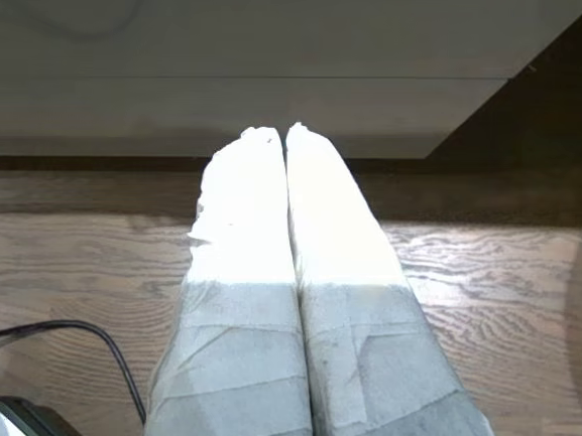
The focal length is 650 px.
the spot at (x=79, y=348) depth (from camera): 31.0 inches.
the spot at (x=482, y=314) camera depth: 32.7 inches.
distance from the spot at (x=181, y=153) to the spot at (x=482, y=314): 16.4 inches.
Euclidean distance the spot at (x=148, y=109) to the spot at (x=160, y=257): 11.1 inches.
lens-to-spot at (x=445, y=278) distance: 32.8 inches.
